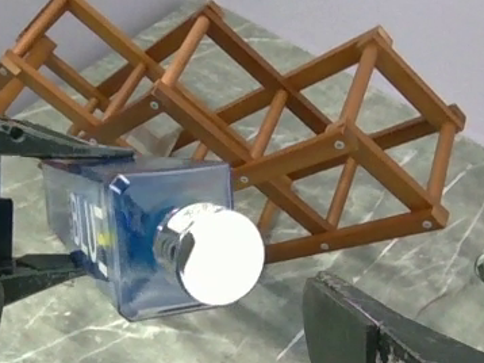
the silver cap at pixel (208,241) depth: 198 mm
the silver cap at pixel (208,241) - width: 37 mm
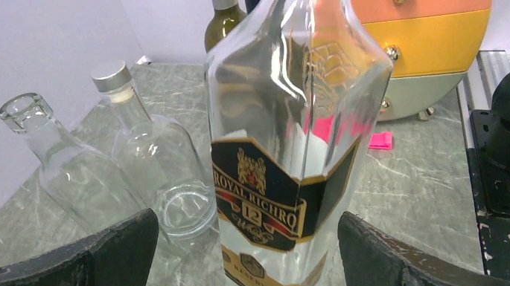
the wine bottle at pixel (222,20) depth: 368 mm
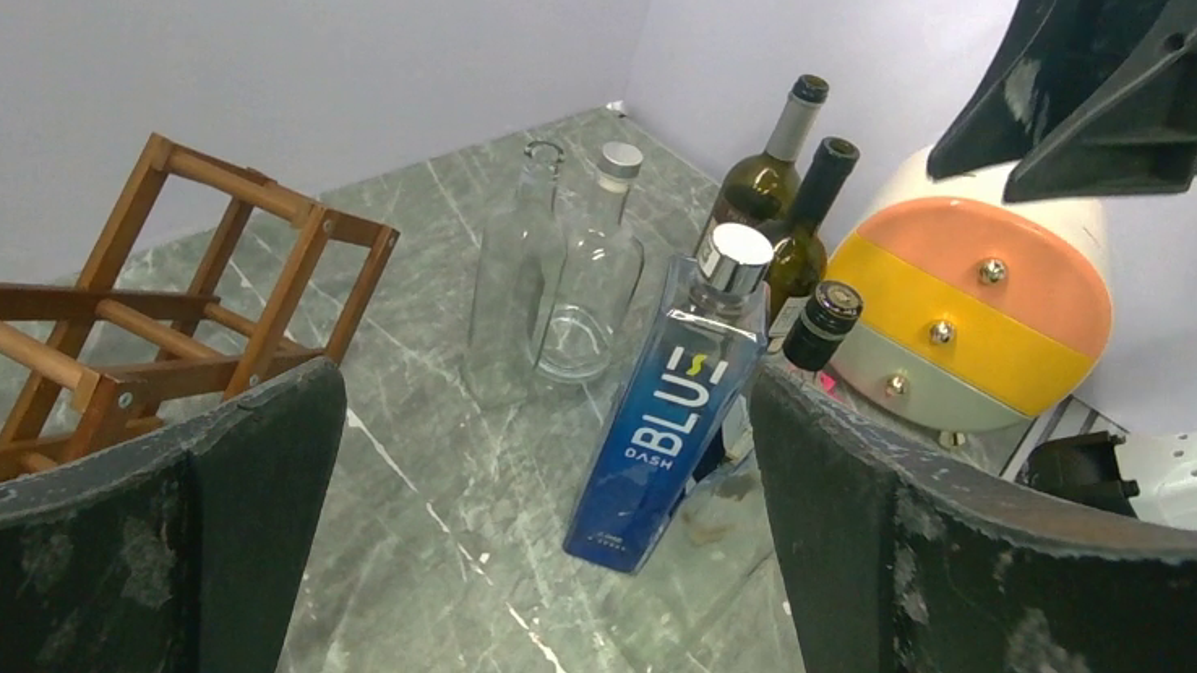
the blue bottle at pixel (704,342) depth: 372 mm
